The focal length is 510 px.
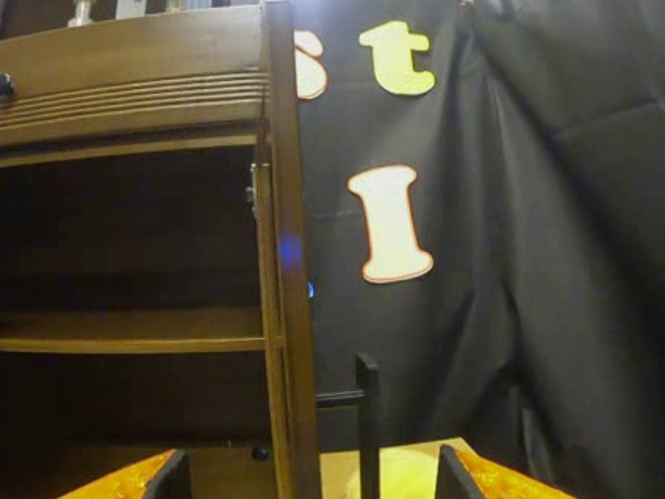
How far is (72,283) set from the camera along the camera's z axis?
2.626 ft

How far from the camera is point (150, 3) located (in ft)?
2.478

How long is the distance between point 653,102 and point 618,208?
227 millimetres

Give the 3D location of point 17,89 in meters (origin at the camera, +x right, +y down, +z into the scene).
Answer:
(-0.340, -0.198, 0.447)

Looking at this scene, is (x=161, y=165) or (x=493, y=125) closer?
(x=161, y=165)

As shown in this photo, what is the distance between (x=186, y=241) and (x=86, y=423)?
0.441 meters

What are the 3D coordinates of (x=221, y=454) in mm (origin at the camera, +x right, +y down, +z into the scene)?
(-183, 391, 769)

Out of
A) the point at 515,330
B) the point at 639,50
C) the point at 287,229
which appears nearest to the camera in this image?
the point at 287,229

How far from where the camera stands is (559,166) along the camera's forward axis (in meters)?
1.030

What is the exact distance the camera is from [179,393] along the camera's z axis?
0.848 m

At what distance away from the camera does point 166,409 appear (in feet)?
2.771

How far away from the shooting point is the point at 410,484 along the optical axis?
632 millimetres

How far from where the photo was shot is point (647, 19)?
2.105ft

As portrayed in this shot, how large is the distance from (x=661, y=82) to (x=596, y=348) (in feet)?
1.909

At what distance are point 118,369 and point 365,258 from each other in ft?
2.370

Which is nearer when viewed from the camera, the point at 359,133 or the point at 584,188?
the point at 584,188

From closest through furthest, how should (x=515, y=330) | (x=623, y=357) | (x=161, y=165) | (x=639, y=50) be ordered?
1. (x=161, y=165)
2. (x=639, y=50)
3. (x=623, y=357)
4. (x=515, y=330)

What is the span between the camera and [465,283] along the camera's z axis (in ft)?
4.431

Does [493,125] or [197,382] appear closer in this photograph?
[197,382]

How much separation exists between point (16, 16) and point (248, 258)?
2.465 ft

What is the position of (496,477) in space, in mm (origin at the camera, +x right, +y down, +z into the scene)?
(45, 70, 118)

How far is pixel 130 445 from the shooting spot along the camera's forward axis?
77.3 cm

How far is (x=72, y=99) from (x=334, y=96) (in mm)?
1025
